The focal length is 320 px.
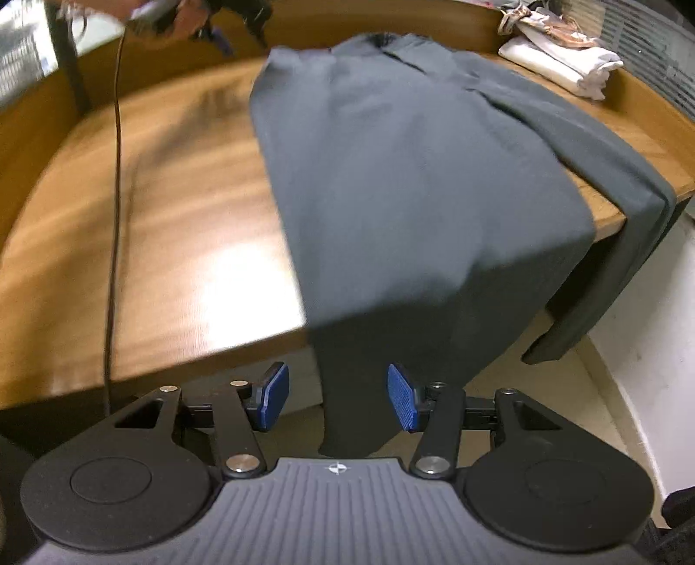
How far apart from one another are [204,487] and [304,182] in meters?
0.206

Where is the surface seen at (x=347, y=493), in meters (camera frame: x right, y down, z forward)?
(-0.001, 0.034, 0.050)

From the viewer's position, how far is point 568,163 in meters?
0.285

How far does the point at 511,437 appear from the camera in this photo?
0.063 m

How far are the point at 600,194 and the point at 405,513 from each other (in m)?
0.376

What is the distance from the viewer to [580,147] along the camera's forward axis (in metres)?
0.295

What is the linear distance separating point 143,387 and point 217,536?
144 millimetres

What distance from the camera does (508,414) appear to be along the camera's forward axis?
0.075m

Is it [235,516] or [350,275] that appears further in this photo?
[350,275]

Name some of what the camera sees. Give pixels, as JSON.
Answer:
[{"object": "trousers", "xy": [413, 173]}, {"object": "dark cable", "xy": [117, 195]}]

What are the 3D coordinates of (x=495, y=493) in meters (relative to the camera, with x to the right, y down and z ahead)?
(0.026, 0.035, 0.046)

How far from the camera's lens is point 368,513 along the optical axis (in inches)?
1.77

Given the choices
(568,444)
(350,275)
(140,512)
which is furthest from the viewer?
(350,275)

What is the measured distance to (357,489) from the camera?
5.1 cm

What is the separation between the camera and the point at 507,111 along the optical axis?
32.0 centimetres

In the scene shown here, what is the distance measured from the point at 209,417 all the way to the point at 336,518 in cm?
5.4

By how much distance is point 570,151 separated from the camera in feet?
0.949

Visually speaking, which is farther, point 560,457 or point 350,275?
point 350,275
